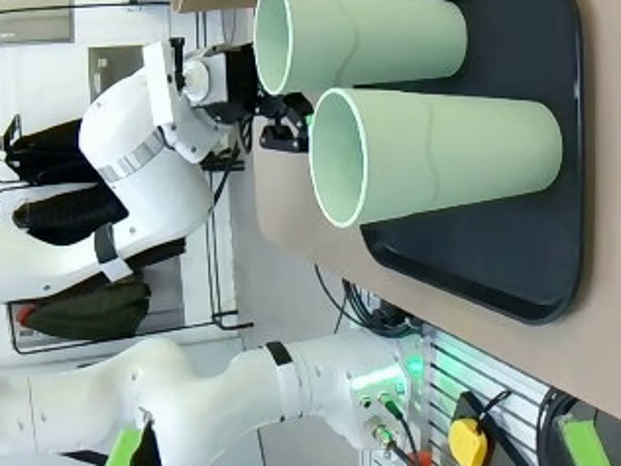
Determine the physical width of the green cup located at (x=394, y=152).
Approximately 7.0 cm
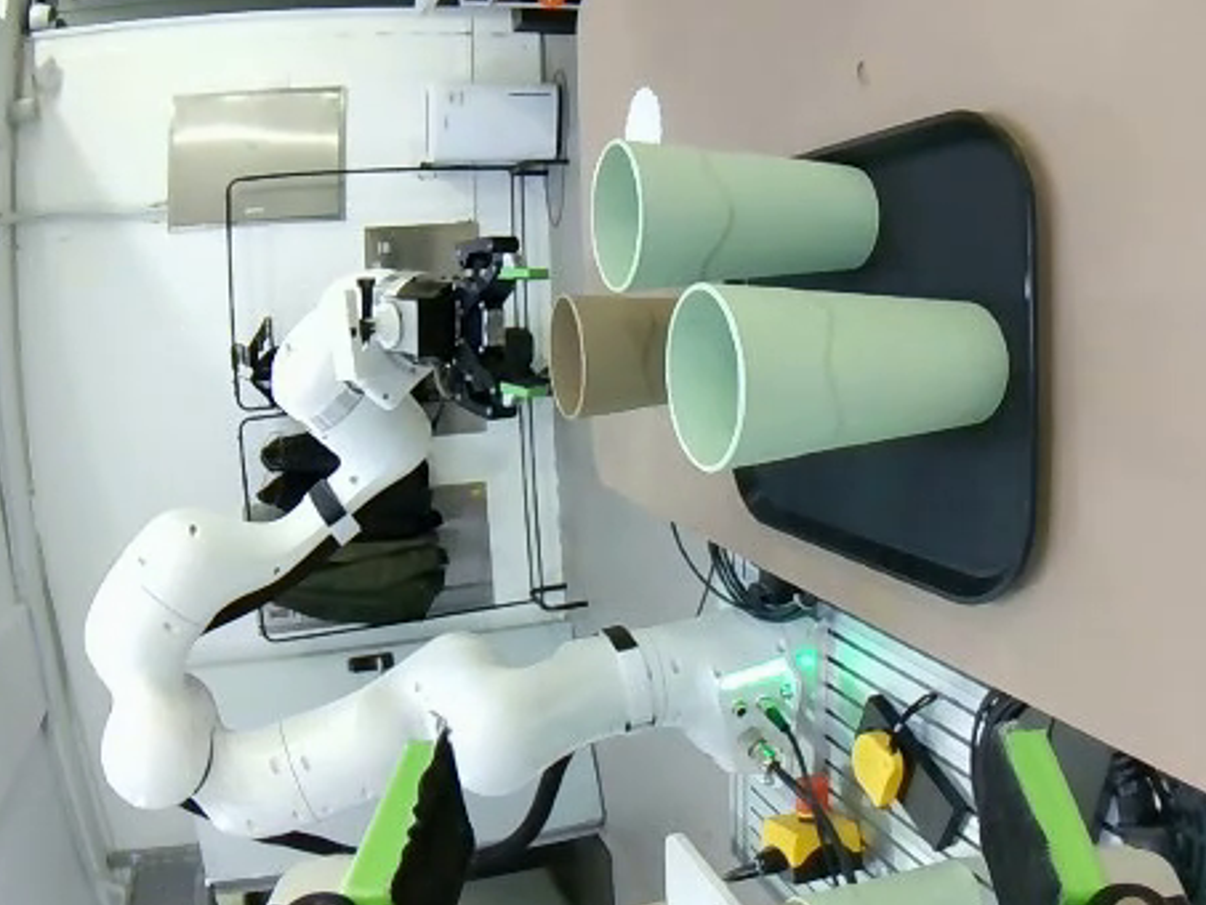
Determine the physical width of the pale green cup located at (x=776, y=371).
Approximately 7.0 cm
